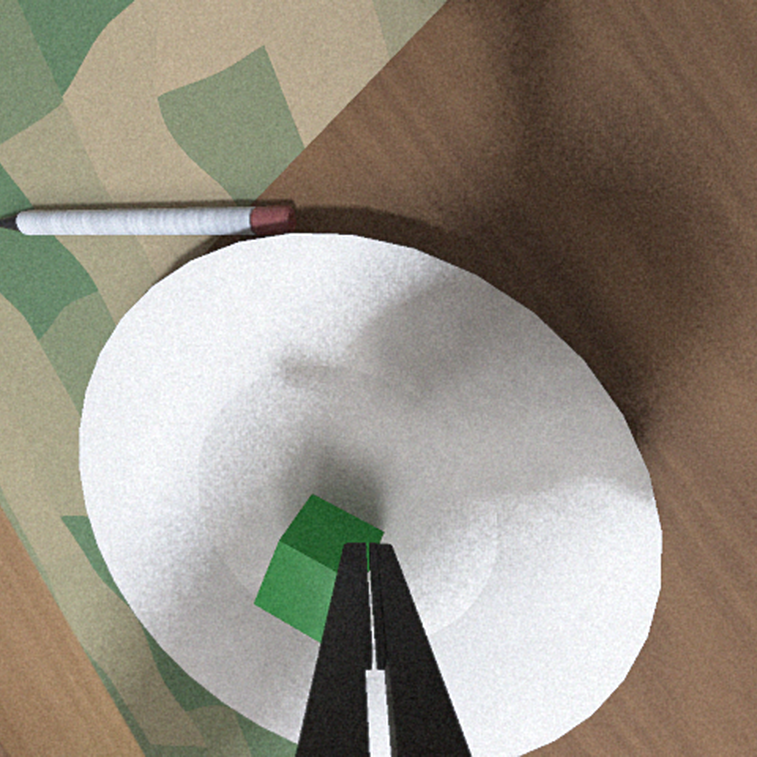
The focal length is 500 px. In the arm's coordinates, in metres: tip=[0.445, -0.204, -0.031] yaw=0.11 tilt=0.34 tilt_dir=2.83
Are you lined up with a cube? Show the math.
Cube: pixel (311, 565)
Spot straight below the gripper: (395, 482)
Gap right in the image ≈ -0.020 m
Gap up in the image ≈ -0.018 m
Image right, in the arm's axes = (cos(yaw), sin(yaw)) = (cos(0.11), sin(0.11)) = (0.994, 0.110)
Image up, in the arm's axes = (-sin(yaw), cos(yaw)) = (-0.110, 0.994)
Move = gap right * image right + gap up * image up = -0.020 * (0.994, 0.110) + (-0.018) * (-0.110, 0.994) = (-0.018, -0.020) m
Goal = tip + move = (0.445, -0.204) + (-0.018, -0.020) = (0.427, -0.224) m
Length of the move = sqrt((-0.018)^2 + (-0.020)^2) = 0.027 m
Lined up (within 0.02 m)? 0.027 >= 0.02, so no
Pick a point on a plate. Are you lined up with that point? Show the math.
Plate: pixel (388, 443)
Spot straight below the gripper: (395, 482)
Gap right in the image ≈ -0.003 m
Gap up in the image ≈ 0.014 m
Image right, in the arm's axes = (cos(yaw), sin(yaw)) = (cos(0.11), sin(0.11)) = (0.994, 0.110)
Image up, in the arm's axes = (-sin(yaw), cos(yaw)) = (-0.110, 0.994)
Move = gap right * image right + gap up * image up = -0.003 * (0.994, 0.110) + 0.014 * (-0.110, 0.994) = (-0.005, 0.014) m
Goal = tip + move = (0.445, -0.204) + (-0.005, 0.014) = (0.440, -0.190) m
Length of the move = sqrt((-0.005)^2 + 0.014^2) = 0.015 m
Lined up (within 0.02 m)? 0.015 < 0.02, so yes
